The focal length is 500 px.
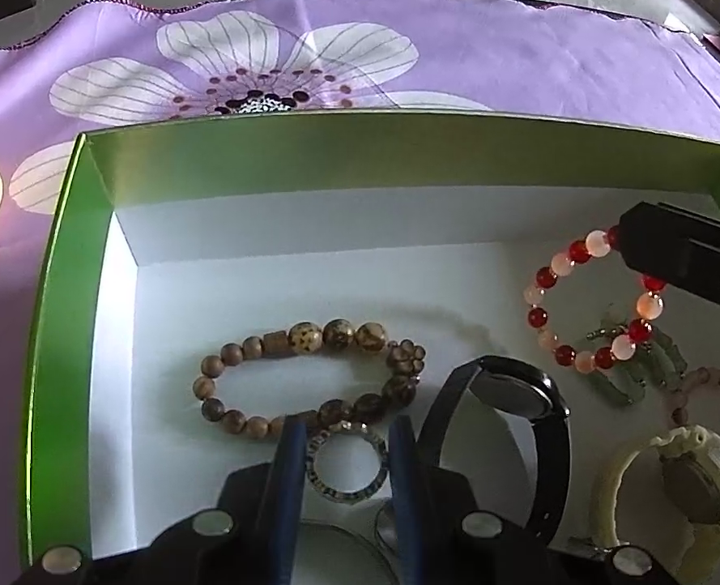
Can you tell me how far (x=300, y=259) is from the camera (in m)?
0.195

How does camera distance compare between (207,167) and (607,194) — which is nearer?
(207,167)

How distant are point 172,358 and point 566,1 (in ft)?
5.881

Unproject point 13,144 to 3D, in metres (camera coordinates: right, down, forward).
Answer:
(-0.188, -0.082, 0.215)

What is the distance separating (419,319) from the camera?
18.9 cm

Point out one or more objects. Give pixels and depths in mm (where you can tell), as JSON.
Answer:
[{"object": "purple flowered cloth", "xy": [426, 49], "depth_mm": 292}, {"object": "small patterned ring bangle", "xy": [345, 494]}, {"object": "green box", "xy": [61, 308], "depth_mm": 107}, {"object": "black watch", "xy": [507, 389], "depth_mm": 159}, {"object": "cream watch", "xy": [701, 488], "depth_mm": 137}, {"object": "brown wooden bead bracelet", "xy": [256, 348]}]

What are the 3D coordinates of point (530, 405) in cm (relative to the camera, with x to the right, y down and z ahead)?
(5.9, 3.8, 16.0)

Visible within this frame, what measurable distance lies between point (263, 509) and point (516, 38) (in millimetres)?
353

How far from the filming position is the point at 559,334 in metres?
0.194

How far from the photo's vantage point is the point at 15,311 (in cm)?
16.8

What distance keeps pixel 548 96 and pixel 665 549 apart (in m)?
0.263

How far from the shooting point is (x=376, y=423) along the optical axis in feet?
0.543

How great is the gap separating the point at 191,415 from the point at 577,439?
14.2 cm

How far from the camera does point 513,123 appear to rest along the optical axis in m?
0.151

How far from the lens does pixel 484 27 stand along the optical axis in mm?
321

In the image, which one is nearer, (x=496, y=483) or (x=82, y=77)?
(x=496, y=483)

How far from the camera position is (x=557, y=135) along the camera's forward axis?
158 mm

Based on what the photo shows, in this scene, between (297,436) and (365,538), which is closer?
(297,436)
